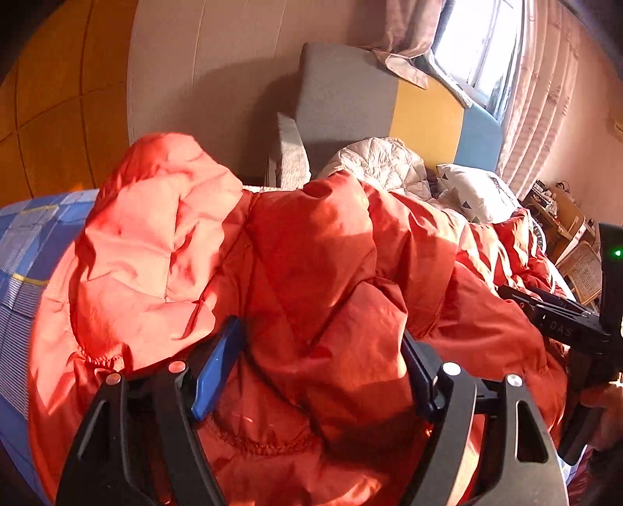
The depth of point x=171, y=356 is 0.076 meters.
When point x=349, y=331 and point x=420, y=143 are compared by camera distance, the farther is point x=420, y=143.
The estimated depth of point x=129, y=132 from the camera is 0.920 meters.
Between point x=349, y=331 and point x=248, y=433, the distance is 0.055 meters.
